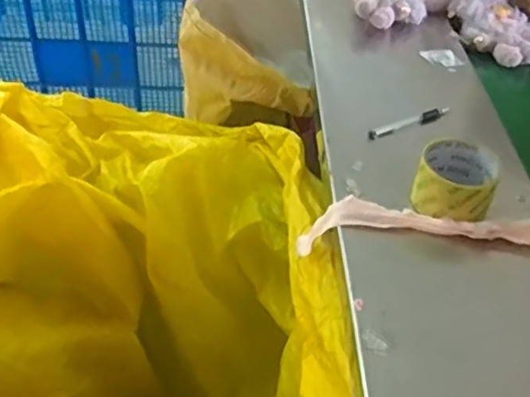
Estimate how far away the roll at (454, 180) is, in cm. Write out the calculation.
Opposite edges: (416, 169), (495, 191)
Real span ~ 9.0 cm
Span in pixels = sqrt((495 - 416)**2 + (191 - 169)**2) = 82 px
Focal length ~ 620 px
Depth = focal length * real span / span in pixels = 620 * 9.0 / 82 = 68.0 cm
